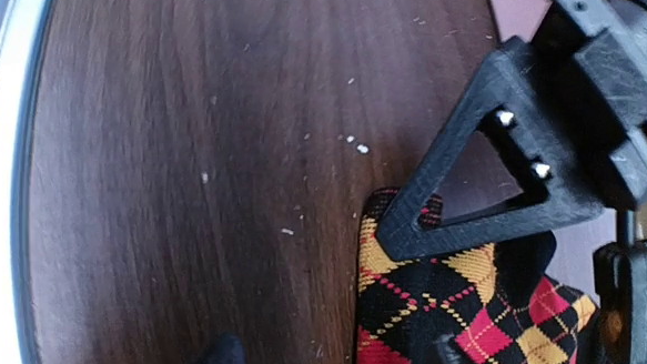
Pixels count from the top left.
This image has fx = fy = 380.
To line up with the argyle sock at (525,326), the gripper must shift right.
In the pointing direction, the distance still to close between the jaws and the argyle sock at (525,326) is 6.0 centimeters.
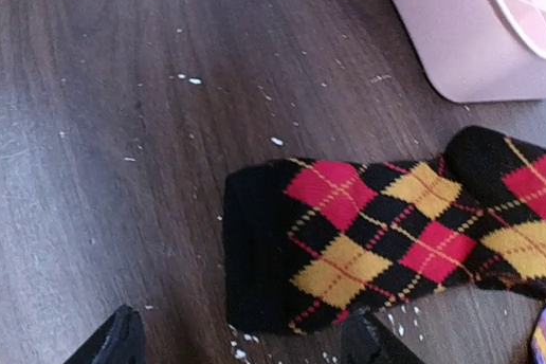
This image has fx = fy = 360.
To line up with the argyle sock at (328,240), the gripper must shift right.
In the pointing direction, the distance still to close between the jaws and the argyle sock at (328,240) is 5.8 centimeters.
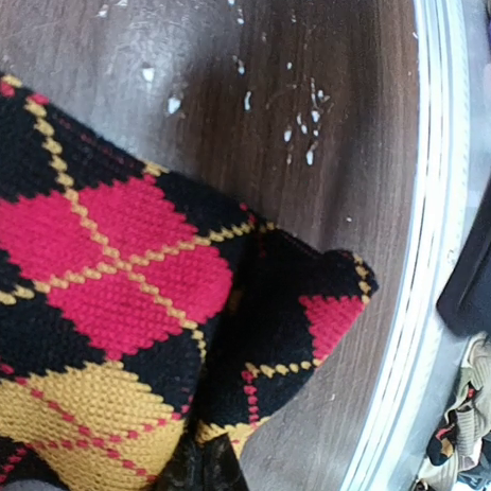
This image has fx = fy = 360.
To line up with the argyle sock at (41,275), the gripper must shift left.
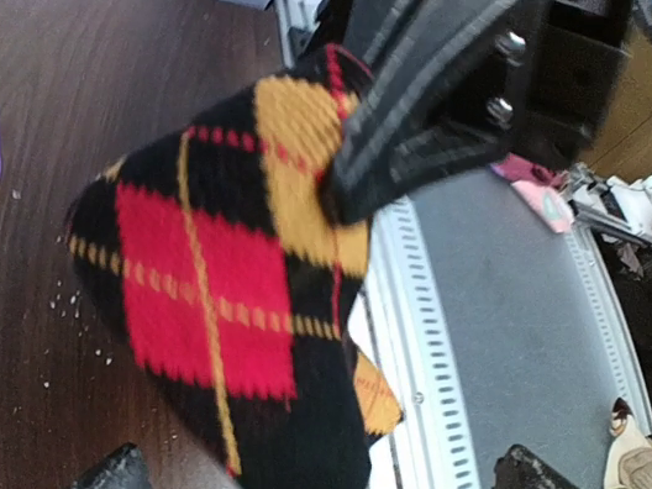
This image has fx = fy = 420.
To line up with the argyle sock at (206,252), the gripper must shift left.
